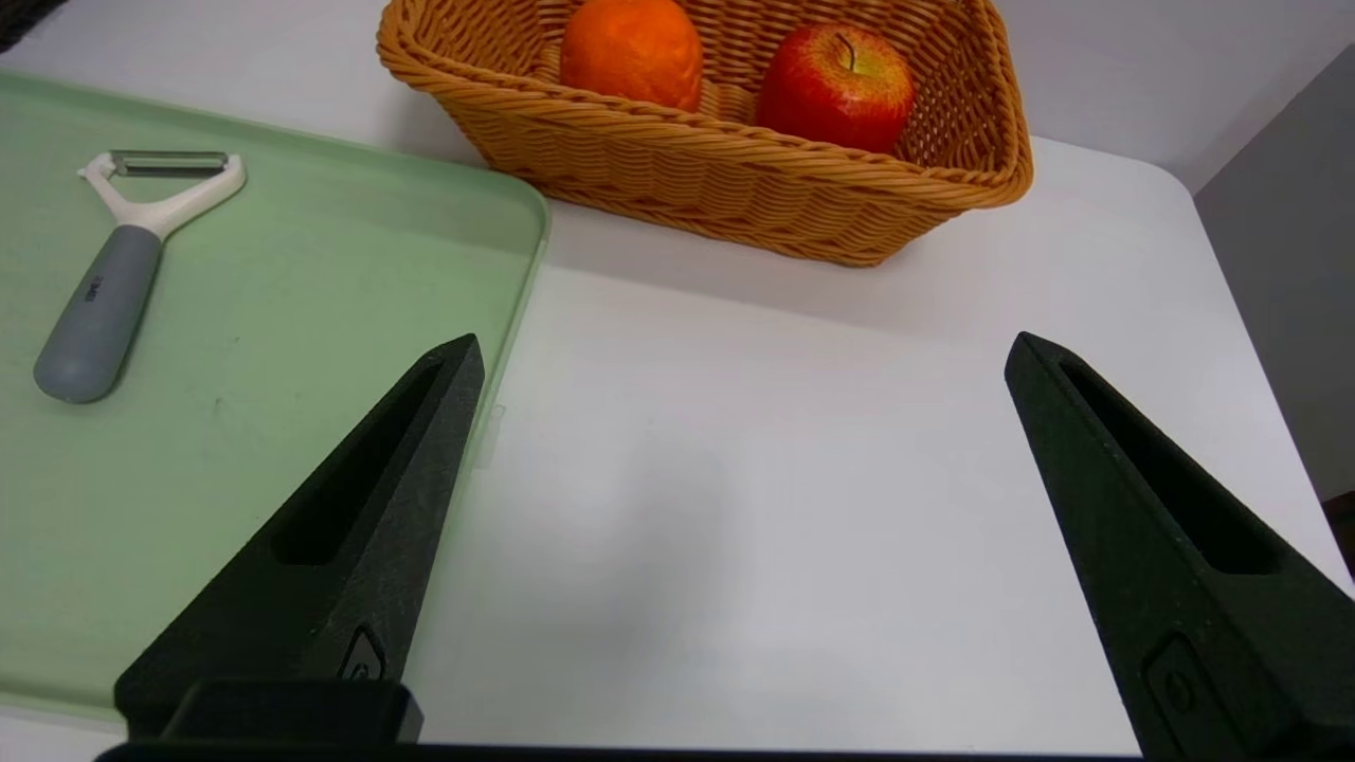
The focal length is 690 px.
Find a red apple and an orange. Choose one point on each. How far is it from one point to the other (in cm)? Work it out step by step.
Red apple: at (834, 98), depth ~ 32.8 cm
Orange: at (632, 43), depth ~ 32.1 cm
Offset in the image plane ~ 9.9 cm
Depth offset = 32.8 - 32.1 = 0.7 cm
Straight-line distance = sqrt(offset in the image plane**2 + depth offset**2) = sqrt(9.9**2 + 0.7**2) = 9.9 cm
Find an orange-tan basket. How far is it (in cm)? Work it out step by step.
Pixel: (699, 173)
Edge pixels: (464, 132), (1026, 132)
Size in pixels = 1026 - 464 = 562 px
True size ~ 26.2 cm
Depth = focal length * true size / size in pixels = 690 * 26.2 / 562 = 32.2 cm
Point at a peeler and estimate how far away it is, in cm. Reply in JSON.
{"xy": [87, 345], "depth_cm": 26.0}
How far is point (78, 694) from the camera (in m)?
0.22
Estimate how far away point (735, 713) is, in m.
0.24
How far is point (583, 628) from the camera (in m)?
0.25
